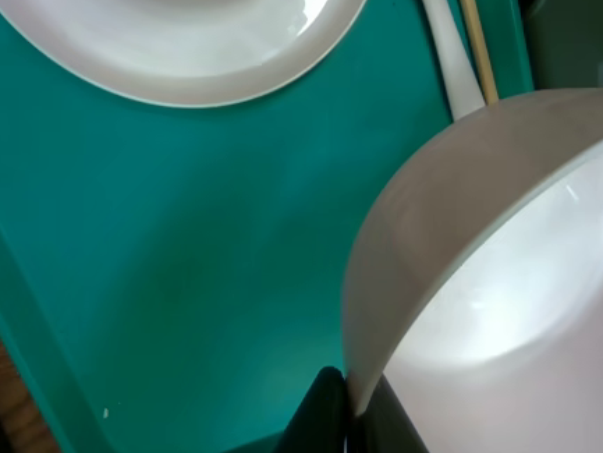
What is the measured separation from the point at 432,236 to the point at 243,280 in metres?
0.195

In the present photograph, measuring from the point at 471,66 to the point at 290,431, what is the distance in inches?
9.18

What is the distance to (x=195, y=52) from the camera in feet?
0.747

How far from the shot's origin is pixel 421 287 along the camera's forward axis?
6.9 cm

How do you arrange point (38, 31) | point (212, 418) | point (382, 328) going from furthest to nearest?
1. point (212, 418)
2. point (38, 31)
3. point (382, 328)

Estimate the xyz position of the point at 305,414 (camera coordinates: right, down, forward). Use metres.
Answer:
(0.001, 0.030, 0.071)

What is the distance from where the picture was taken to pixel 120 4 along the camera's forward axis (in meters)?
0.221

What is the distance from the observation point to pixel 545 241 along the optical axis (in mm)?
125

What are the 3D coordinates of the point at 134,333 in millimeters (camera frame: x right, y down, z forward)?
(-92, 59, 261)

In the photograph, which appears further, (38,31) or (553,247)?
(38,31)

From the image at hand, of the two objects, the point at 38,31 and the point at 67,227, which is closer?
the point at 38,31

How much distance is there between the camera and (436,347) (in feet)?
0.442

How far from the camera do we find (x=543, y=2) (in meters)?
0.214

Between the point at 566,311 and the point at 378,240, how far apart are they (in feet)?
0.279

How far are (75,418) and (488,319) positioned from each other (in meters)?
0.234

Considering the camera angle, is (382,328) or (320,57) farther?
(320,57)

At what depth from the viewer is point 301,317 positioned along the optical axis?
0.871 ft

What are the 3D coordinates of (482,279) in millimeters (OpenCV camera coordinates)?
(53, 16, 127)

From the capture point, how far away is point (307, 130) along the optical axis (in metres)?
0.244

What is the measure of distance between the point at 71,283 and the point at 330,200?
14.5 cm

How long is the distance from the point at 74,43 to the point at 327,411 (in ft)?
0.703

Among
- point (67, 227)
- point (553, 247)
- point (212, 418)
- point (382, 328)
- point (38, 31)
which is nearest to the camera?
point (382, 328)

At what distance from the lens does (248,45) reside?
0.228 m
